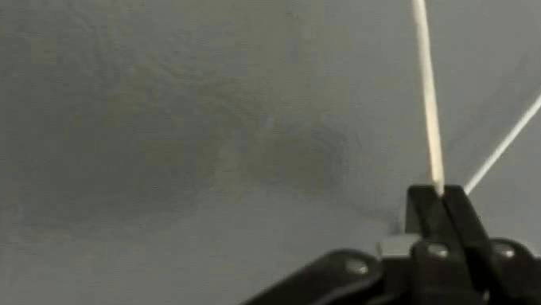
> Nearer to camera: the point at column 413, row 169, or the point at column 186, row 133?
the point at column 186, row 133
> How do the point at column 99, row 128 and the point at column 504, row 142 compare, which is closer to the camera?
the point at column 99, row 128
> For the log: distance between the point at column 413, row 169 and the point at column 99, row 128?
~0.106 m
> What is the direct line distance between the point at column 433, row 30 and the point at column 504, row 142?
~0.063 m
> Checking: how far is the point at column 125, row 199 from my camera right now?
~0.150 m
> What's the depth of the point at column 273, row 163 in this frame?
~0.168 m
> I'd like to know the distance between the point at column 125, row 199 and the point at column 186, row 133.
~0.022 m
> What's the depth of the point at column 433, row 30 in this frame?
~0.184 m
